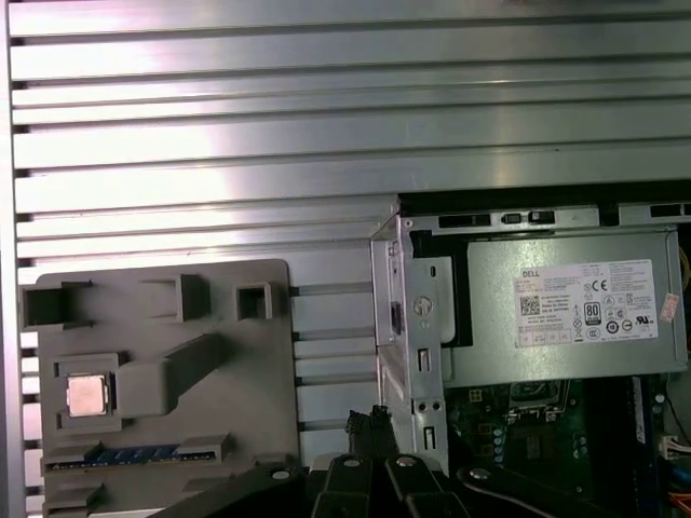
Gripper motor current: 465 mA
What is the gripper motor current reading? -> The gripper motor current reads 465 mA.
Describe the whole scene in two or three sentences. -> An open Dell computer case, with its labelled power supply and green circuit board showing, sits on a slatted metal surface. To its left is a grey fixture holding a square metallic chip and a blue memory stick. Black gripper parts reach in from the bottom edge of the view.
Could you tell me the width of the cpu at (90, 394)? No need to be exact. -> ~3 centimeters.
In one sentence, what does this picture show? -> It shows a gripper's view of an opened desktop computer beside a grey holder of computer parts on a ridged metal table.
